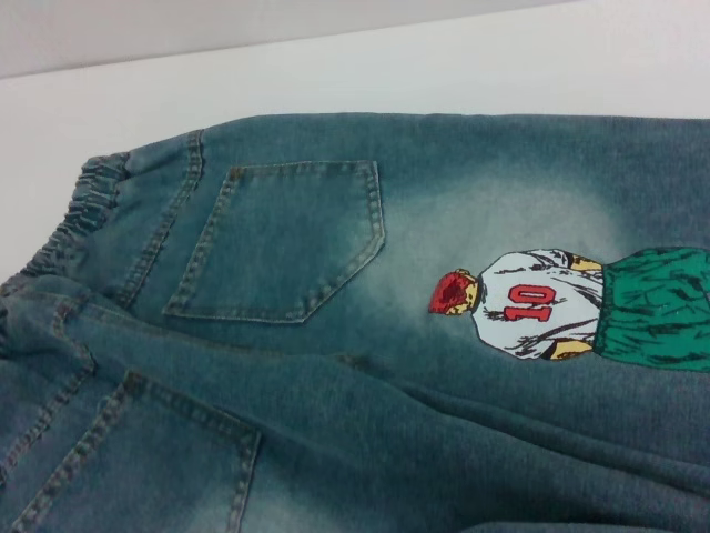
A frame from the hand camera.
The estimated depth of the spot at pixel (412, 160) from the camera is 39.8 cm.
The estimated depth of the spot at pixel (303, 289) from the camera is 37.8 cm.
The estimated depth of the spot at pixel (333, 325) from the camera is 35.6 cm.
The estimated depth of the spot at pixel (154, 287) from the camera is 42.6 cm.
